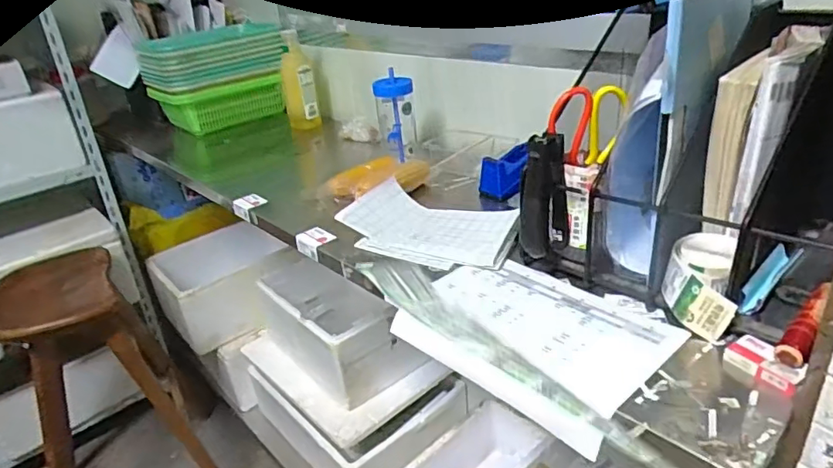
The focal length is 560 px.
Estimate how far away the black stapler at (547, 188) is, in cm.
69.0
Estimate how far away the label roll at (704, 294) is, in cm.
61.3
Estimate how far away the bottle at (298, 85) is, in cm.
141.7
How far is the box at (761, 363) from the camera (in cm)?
54.8
